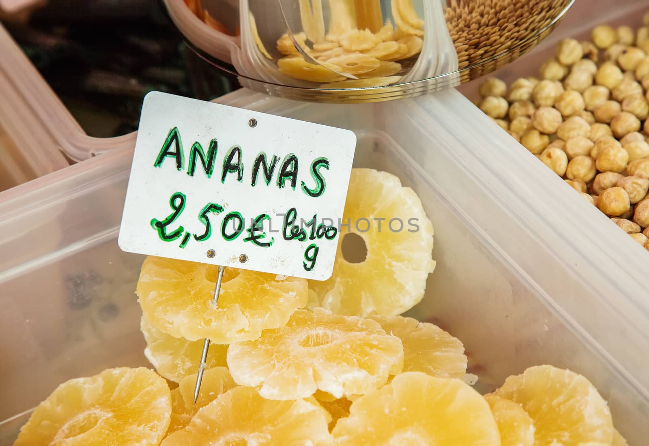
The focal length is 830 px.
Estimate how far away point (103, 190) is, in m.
0.394
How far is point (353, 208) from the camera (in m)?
0.405
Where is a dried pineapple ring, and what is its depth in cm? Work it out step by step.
Pixel: (317, 357)
Endpoints: (228, 364), (402, 350)
Apparent size = sqrt((402 - 228)**2 + (364 - 350)**2) = 175 px
Actual size ~ 7.2 cm
Depth = focal length * actual size / apparent size = 830 * 7.2 / 175 = 34.1 cm
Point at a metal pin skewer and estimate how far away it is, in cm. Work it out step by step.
Pixel: (207, 340)
Endpoints: (194, 402), (222, 266)
Apparent size = sqrt((222 - 194)**2 + (402 - 266)**2) = 139 px
Actual size ~ 6.1 cm
Depth = focal length * actual size / apparent size = 830 * 6.1 / 139 = 36.4 cm
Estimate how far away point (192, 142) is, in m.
0.368
